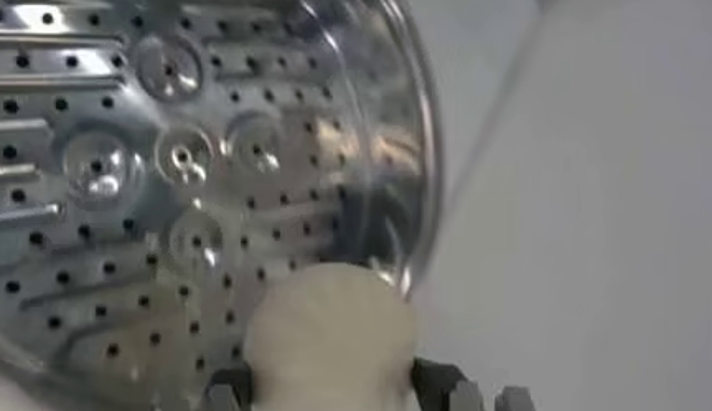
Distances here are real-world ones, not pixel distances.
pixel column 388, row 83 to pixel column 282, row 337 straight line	22cm.
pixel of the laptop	Laptop not visible.
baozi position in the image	column 327, row 330
